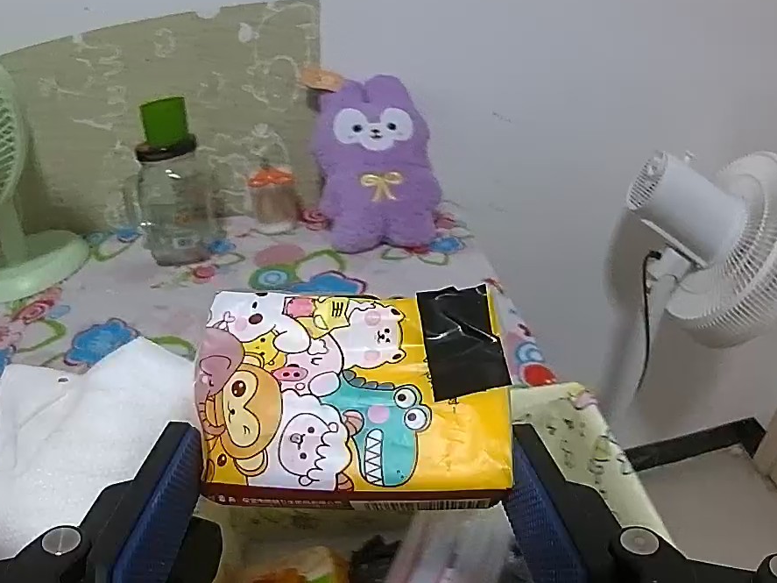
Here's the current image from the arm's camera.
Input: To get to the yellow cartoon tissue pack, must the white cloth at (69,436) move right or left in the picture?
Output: Right
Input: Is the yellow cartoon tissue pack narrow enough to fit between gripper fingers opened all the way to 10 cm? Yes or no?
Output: Yes
